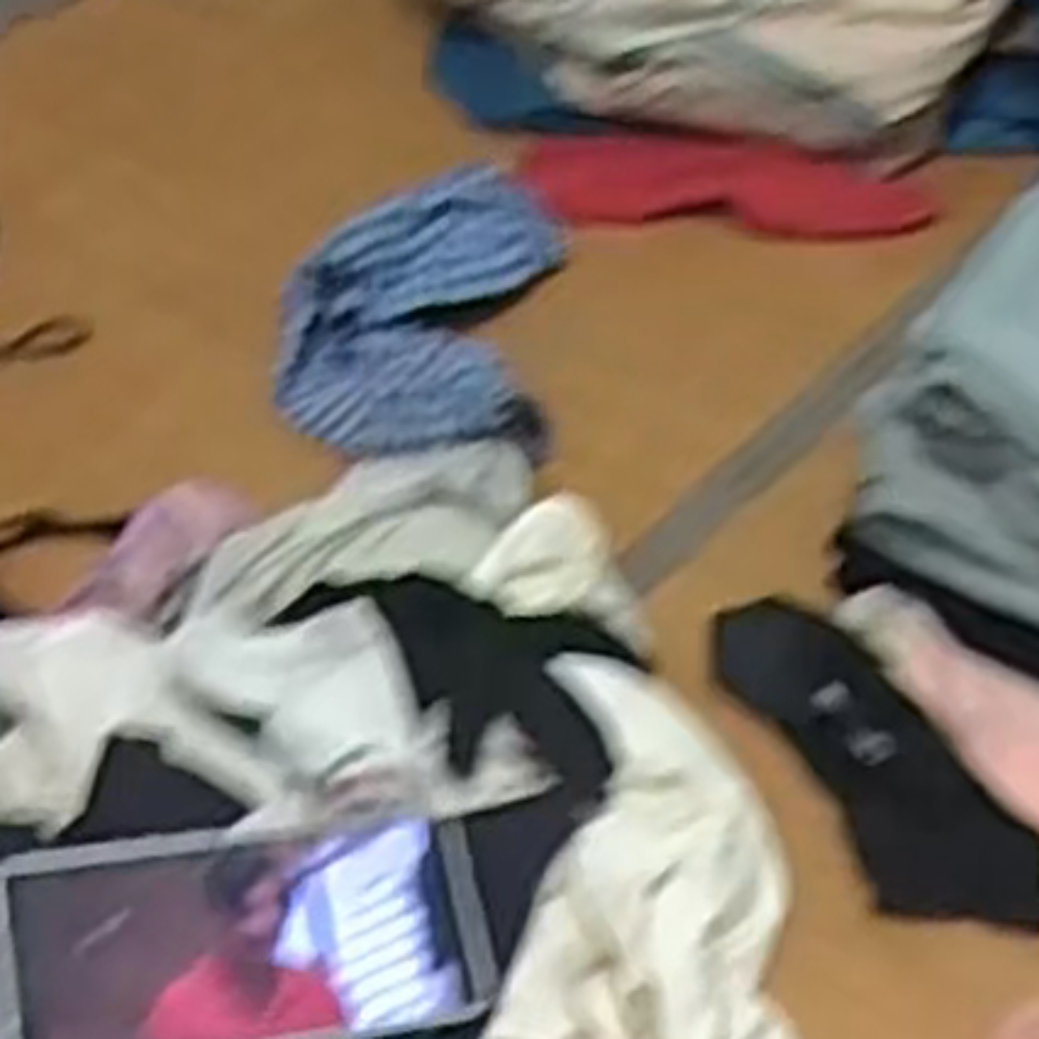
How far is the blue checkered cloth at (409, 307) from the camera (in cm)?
102.3
